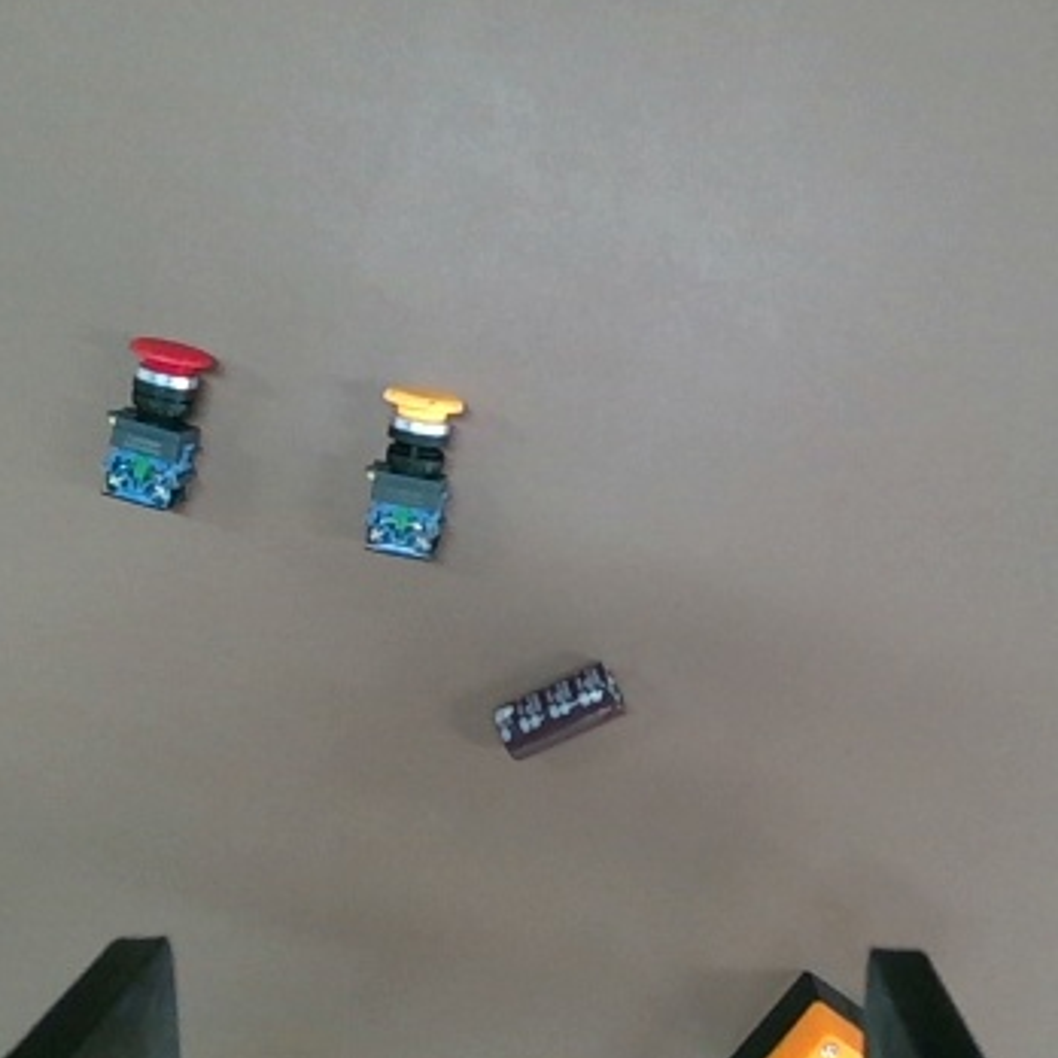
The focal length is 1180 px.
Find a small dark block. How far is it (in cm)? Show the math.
Location: (530, 725)
Endpoints: (503, 736), (616, 684)
Apparent size = √((616 - 503)² + (736 - 684)²) = 124 px
Physical size ≈ 6.3 cm
Depth = focal length · physical size / apparent size = 1180 · 6.3 / 124 = 60.0 cm
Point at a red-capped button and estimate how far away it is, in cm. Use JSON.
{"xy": [171, 360], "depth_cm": 56.0}
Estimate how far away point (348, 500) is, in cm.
59.9
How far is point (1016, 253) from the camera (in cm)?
58.3
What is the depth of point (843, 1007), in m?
0.623
